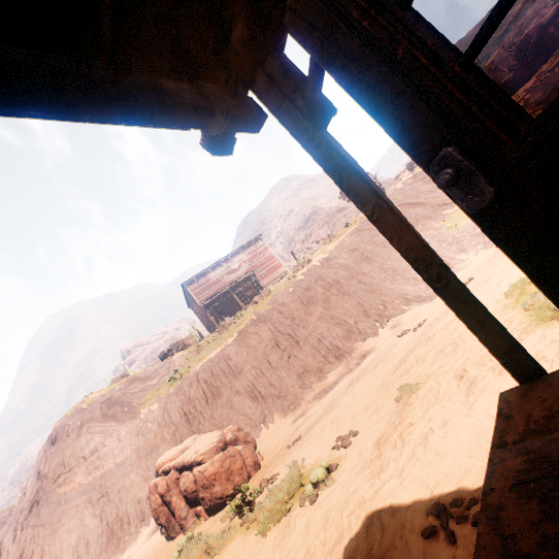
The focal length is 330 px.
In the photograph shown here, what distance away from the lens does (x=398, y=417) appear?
5.32 meters

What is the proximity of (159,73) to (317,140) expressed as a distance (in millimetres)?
1044

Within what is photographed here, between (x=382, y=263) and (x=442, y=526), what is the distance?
15462 millimetres

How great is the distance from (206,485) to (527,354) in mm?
8812

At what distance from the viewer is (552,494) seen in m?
1.12

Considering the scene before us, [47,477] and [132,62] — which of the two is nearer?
[132,62]

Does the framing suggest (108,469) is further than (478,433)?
Yes

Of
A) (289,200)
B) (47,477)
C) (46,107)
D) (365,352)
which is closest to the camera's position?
(46,107)

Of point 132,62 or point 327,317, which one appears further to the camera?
point 327,317

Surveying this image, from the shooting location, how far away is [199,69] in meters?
2.25

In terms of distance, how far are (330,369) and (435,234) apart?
905cm

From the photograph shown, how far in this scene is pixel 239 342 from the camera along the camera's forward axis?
16770mm

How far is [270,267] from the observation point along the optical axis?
36.4m

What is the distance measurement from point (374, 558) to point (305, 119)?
3.78 metres

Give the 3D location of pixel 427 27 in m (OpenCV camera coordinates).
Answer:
(0.50, -0.85, 1.16)

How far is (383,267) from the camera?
17069 mm

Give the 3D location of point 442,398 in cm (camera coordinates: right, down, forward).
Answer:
(243, 177, 479)

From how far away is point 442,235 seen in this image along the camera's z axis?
1660 cm

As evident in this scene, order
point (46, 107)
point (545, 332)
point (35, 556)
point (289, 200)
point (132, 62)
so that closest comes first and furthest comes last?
point (46, 107) → point (132, 62) → point (545, 332) → point (35, 556) → point (289, 200)

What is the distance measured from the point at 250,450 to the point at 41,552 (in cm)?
1356

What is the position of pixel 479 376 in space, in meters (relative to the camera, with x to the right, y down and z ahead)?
(2.81, 1.38, 4.55)

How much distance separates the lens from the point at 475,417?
3.71 metres

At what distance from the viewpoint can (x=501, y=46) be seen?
188 ft
